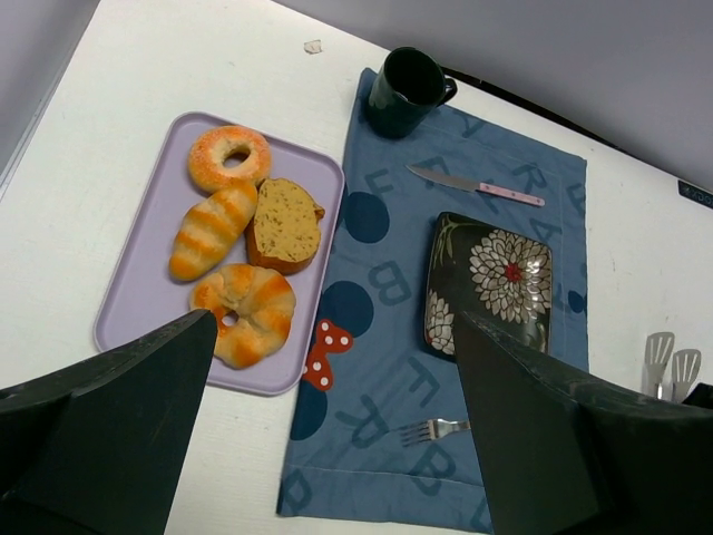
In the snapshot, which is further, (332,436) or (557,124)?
(557,124)

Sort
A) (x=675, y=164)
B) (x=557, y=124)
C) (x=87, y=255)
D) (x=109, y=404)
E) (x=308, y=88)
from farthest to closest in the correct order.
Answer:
(x=675, y=164), (x=557, y=124), (x=308, y=88), (x=87, y=255), (x=109, y=404)

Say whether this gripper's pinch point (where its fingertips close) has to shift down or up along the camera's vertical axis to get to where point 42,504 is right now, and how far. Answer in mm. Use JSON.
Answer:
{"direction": "down", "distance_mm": 22}

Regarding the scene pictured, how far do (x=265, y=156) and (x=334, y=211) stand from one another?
4.20 inches

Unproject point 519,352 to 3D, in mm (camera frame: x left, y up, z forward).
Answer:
(-41, -19, 103)

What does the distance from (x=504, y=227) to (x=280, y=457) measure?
43.4 centimetres

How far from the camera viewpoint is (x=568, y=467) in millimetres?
70

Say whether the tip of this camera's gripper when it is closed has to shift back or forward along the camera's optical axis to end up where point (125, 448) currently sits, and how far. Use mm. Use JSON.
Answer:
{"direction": "back", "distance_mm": 55}

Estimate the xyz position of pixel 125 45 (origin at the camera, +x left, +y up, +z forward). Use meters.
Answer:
(0.272, 0.276, 0.527)

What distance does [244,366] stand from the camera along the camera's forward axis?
45.9 cm

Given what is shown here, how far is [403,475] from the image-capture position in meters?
0.496

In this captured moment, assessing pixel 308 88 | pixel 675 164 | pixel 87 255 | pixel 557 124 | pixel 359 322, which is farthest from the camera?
pixel 675 164

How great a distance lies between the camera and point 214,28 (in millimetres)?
573

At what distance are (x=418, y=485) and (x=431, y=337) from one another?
0.557ft

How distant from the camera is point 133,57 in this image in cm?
52.7

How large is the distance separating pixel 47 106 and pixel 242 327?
1.095ft

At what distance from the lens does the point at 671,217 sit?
771 millimetres

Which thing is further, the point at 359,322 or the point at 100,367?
the point at 359,322

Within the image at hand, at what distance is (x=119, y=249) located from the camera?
0.466 m

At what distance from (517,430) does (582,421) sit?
28 mm

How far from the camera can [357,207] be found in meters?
0.567

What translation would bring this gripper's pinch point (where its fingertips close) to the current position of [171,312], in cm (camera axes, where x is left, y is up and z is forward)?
(18.3, -2.7, 31.4)

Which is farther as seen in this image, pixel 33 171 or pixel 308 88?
pixel 308 88

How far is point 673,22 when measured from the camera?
0.562 metres

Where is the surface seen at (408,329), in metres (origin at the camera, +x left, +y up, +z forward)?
(-0.075, -0.072, 0.544)

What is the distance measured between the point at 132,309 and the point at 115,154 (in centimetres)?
18.0

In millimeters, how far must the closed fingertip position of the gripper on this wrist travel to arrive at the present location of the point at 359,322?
382
